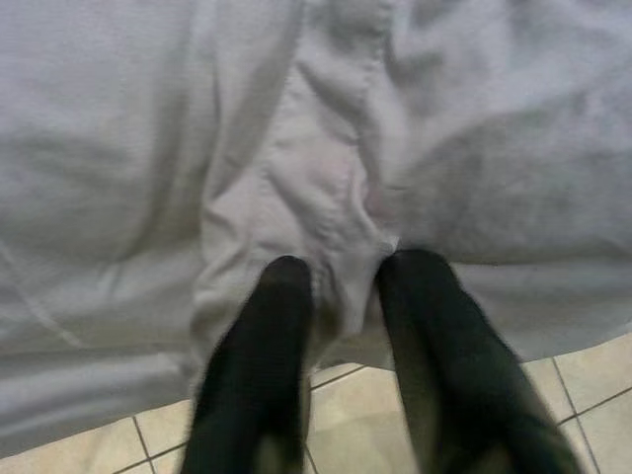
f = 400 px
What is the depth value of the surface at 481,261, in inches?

Close to 3.8 in.

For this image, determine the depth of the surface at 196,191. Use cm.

It's about 10.9 cm away.

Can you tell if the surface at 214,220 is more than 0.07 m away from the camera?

yes

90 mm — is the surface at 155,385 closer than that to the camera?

no

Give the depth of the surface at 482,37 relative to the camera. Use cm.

It's 7.9 cm away.

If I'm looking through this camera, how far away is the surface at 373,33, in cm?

Maybe 8.4 cm.

